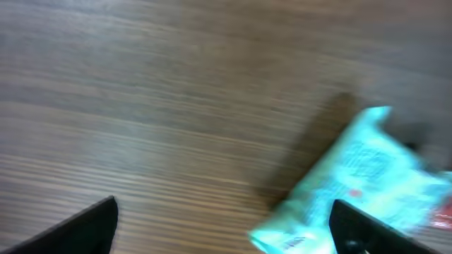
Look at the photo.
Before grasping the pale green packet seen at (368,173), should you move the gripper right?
yes
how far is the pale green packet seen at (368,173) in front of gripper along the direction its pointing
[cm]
approximately 4.2 cm
